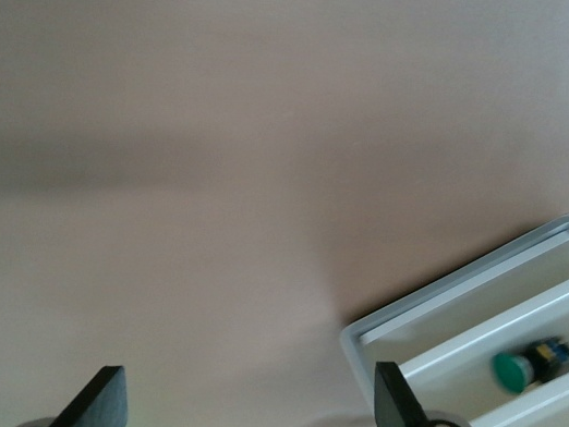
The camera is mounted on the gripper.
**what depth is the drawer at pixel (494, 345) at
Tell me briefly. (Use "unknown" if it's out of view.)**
I'd say 41.2 cm.

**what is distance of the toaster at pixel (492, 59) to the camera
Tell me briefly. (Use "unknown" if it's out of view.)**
unknown

